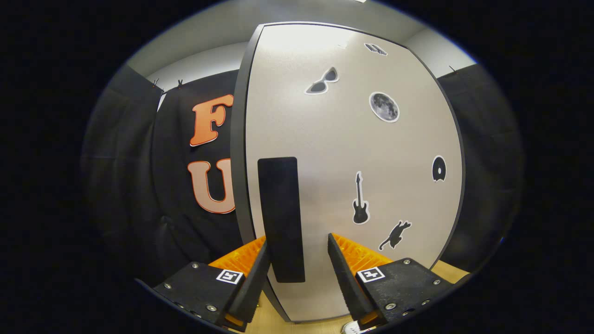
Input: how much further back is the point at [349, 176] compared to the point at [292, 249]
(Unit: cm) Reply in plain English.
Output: The point at [349, 176] sits 2.2 centimetres further back.
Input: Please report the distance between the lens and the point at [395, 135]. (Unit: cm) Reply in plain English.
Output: 13.8 centimetres, roughly.
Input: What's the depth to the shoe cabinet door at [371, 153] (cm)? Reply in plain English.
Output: 13.7 centimetres, roughly.
